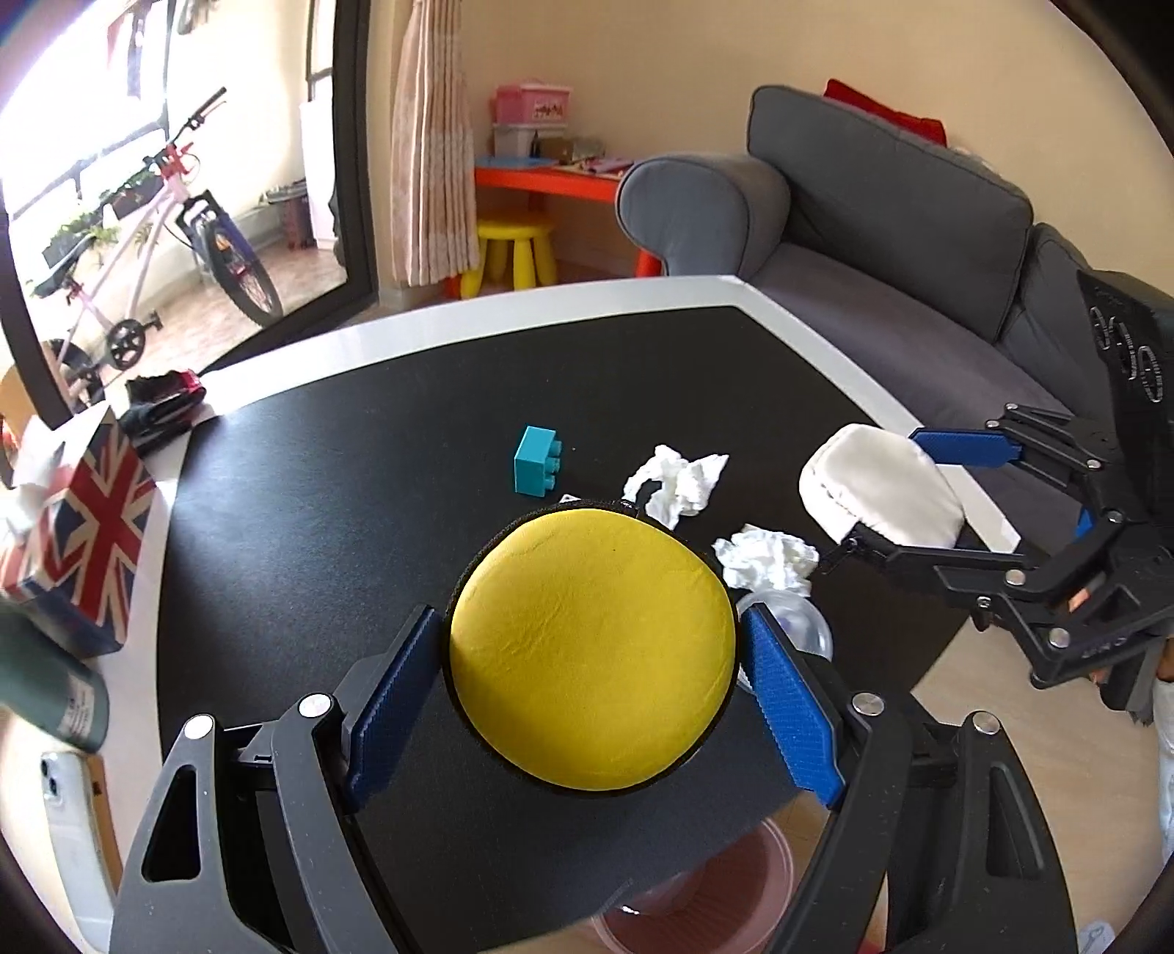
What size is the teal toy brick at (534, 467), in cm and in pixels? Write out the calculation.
Real size ≈ 4.4 cm
Opposite edges: (528, 496), (544, 428)
Apparent size = sqrt((544 - 528)^2 + (496 - 428)^2) = 70 px
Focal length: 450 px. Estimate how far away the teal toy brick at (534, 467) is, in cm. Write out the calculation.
Depth = focal length * real size / apparent size = 450 * 4.4 / 70 = 28.3 cm
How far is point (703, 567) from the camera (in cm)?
10.8
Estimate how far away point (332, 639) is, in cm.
20.9
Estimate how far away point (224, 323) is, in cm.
111.0
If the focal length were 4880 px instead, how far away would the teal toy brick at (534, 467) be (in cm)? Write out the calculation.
Depth = focal length * real size / apparent size = 4880 * 4.4 / 70 = 306.7 cm
